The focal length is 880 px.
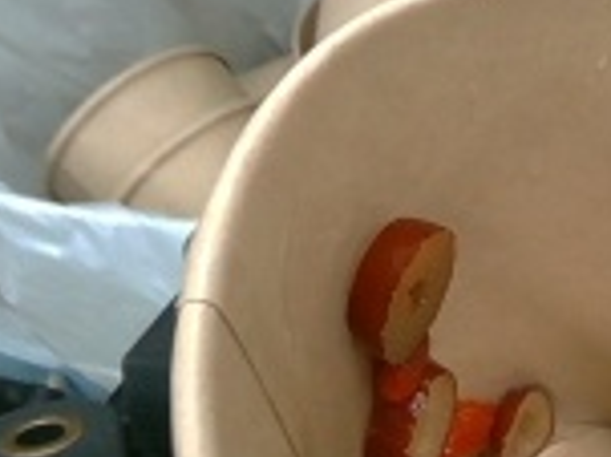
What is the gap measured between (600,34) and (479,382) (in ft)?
0.26

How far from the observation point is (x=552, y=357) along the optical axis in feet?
0.53

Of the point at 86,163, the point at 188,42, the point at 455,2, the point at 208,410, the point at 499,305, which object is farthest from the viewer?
the point at 188,42

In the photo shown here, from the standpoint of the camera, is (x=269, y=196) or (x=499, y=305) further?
(x=499, y=305)

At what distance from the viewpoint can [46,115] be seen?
0.33 m

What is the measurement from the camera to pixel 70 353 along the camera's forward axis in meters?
0.23

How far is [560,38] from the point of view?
103mm

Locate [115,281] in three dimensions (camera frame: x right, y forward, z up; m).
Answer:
(-0.040, 0.212, -0.012)

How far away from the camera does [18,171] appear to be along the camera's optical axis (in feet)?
1.03

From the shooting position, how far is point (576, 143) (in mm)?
121

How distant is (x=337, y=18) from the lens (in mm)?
256

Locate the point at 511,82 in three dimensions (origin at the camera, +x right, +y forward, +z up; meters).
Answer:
(0.026, 0.109, 0.018)

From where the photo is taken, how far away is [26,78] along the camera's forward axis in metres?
0.32

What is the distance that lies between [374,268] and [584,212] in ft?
0.14

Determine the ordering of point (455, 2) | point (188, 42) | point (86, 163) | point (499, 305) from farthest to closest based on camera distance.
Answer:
1. point (188, 42)
2. point (86, 163)
3. point (499, 305)
4. point (455, 2)

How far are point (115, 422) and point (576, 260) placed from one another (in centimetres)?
9.2

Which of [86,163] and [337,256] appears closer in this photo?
[337,256]

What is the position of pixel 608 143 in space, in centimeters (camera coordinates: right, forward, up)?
(4.3, 12.0, 1.2)

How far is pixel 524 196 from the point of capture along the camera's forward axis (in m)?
0.13

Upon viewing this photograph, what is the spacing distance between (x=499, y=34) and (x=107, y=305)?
0.14 metres

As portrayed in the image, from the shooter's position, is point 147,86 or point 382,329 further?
point 147,86

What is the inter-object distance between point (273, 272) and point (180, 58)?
217 mm

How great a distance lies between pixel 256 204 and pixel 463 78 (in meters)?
0.04
